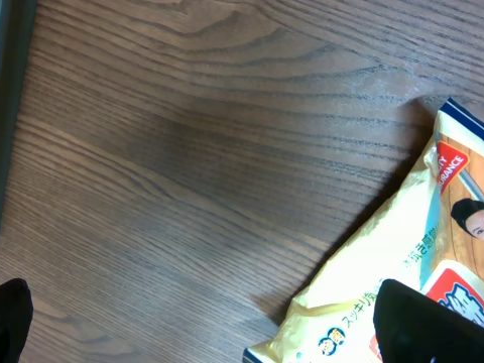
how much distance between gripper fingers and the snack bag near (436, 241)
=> 162 mm.
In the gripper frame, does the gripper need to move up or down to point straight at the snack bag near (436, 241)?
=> Down.
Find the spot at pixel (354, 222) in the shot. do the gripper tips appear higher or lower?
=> Lower.
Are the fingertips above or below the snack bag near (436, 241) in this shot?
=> Below.
